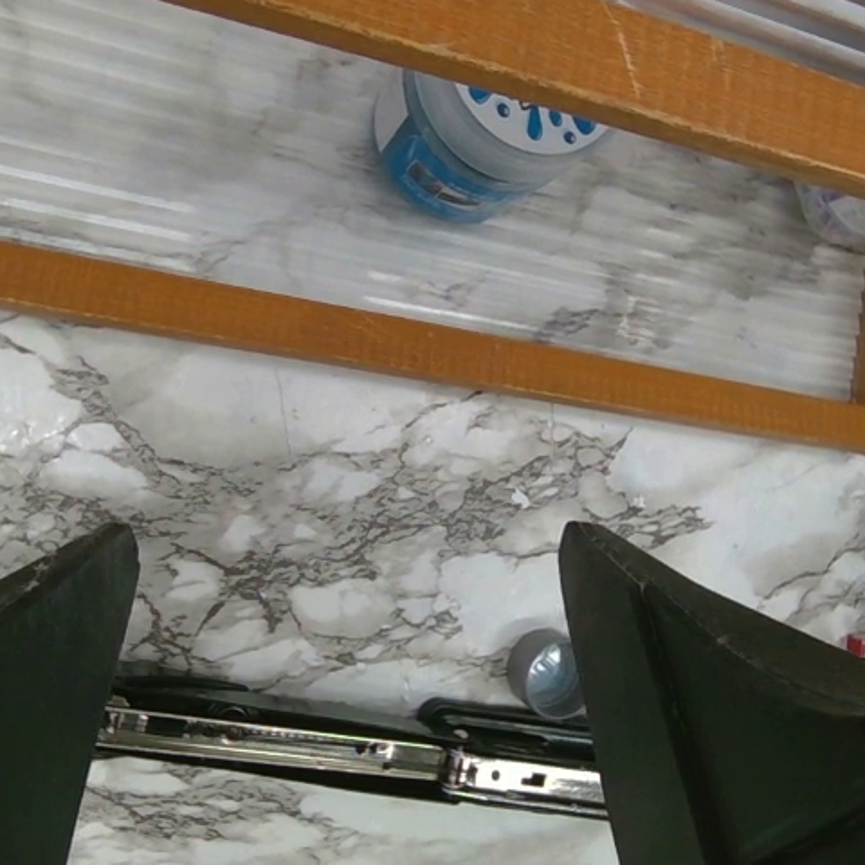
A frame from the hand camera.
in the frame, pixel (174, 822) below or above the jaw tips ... below
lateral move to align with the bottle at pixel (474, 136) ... right 33 mm
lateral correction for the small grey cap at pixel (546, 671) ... right
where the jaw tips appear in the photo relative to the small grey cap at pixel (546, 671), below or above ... above
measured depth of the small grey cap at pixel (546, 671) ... 311 mm
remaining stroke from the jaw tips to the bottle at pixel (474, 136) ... 129 mm
